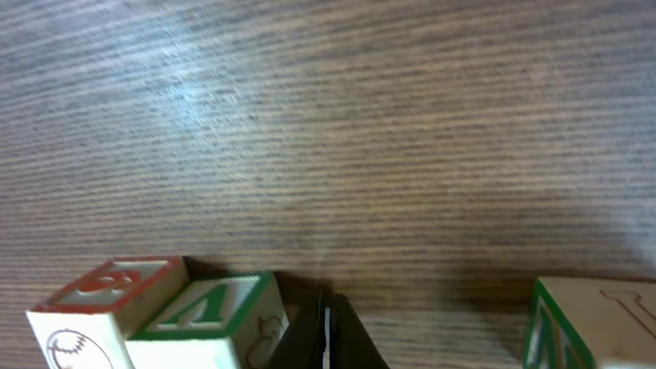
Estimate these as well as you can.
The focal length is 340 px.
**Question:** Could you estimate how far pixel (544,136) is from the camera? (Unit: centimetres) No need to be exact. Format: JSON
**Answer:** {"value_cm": 8}

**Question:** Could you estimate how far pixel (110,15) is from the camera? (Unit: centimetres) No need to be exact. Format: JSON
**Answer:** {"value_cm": 9}

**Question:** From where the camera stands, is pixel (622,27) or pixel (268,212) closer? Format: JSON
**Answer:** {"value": "pixel (622,27)"}

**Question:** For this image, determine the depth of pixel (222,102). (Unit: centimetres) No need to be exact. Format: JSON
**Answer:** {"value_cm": 9}

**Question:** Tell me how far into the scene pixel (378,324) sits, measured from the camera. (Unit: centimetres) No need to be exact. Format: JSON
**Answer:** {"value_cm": 10}

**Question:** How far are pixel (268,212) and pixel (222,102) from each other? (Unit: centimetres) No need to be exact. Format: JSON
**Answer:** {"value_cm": 3}

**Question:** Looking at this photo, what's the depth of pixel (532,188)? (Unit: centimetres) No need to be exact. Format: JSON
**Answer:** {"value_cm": 8}

